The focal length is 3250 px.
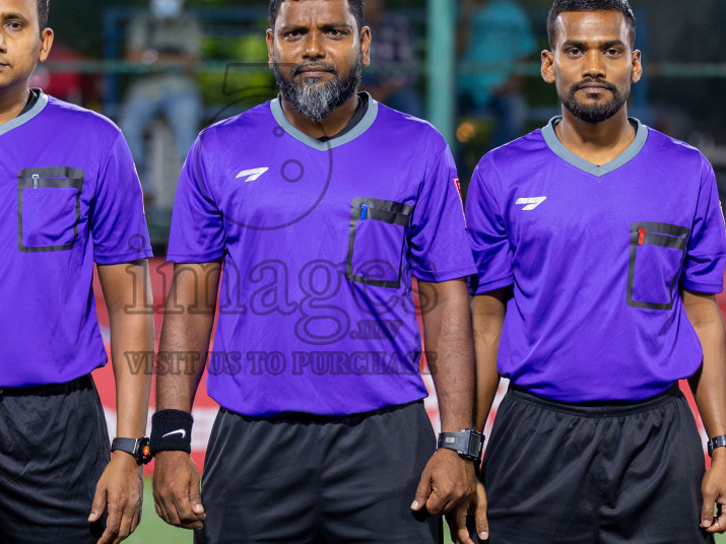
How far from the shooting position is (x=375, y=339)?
7.50m

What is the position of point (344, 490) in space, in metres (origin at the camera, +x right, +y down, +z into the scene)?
(-0.04, 0.50, 7.40)

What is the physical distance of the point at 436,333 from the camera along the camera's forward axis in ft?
24.6

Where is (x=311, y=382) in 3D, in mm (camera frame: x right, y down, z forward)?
(-118, 252, 7426)

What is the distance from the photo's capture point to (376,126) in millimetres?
7694

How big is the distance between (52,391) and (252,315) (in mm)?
489

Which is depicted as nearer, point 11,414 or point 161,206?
point 11,414

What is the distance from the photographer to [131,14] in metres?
23.1

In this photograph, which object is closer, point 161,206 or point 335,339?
point 335,339

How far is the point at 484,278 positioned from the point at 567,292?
30 centimetres

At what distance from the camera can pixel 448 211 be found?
301 inches

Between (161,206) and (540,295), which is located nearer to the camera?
(540,295)

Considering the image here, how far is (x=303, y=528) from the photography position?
24.4 ft

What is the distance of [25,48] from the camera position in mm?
7538

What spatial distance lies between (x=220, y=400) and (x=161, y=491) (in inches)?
10.7

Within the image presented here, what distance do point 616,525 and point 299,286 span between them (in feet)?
2.99

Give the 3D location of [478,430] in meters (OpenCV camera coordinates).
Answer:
(0.27, 0.37, 7.52)

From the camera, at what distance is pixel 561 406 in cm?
756

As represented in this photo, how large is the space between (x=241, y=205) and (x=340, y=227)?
25cm

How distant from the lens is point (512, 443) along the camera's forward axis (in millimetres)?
7601

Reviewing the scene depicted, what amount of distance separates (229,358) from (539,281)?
2.44 feet
